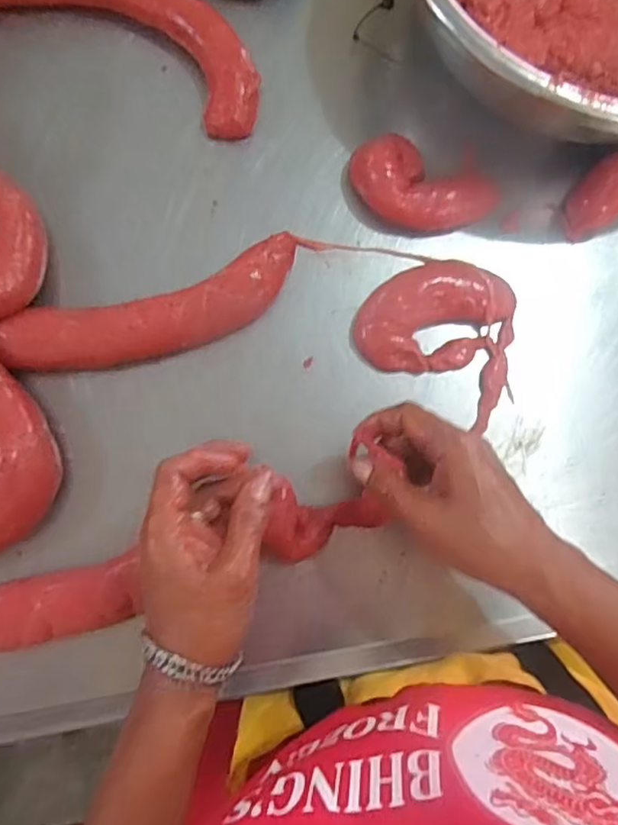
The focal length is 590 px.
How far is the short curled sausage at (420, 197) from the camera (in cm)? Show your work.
Endpoints: (351, 154), (482, 219)
True size ≈ 12.1 cm
Apparent size = √((482 - 351)² + (219 - 154)²) = 146 px
Distance from the camera = focal length × true size / apparent size = 590 × 12.1 / 146 = 48.9 cm
